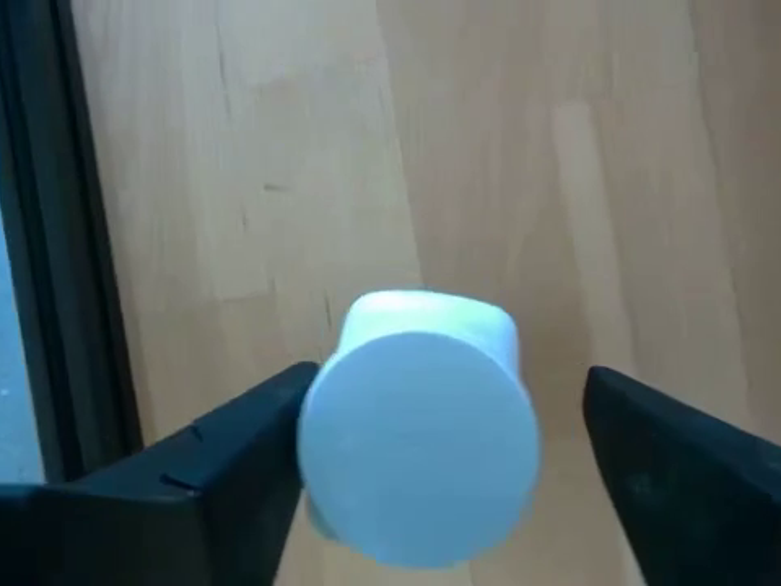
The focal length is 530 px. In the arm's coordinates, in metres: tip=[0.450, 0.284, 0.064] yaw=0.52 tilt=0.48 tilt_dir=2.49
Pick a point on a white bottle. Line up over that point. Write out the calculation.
White bottle: at (423, 427)
Spot straight below the gripper: (455, 389)
Error right in the picture ≈ -0.001 m
Error up in the picture ≈ -0.003 m
Picture right, in the arm's axes = (cos(yaw), sin(yaw)) = (cos(0.52), sin(0.52)) = (0.868, 0.497)
Picture up, in the arm's axes = (-sin(yaw), cos(yaw)) = (-0.497, 0.868)
Move = error right · picture right + error up · picture up = -0.001 · (0.868, 0.497) + (-0.003) · (-0.497, 0.868) = (0.001, -0.003) m
Target = tip + move = (0.450, 0.284) + (0.001, -0.003) = (0.451, 0.281) m
Distance to move = √(0.001² + (-0.003)²) = 0.003 m
Already lined up (within 0.02 m)? 0.003 < 0.02, so yes
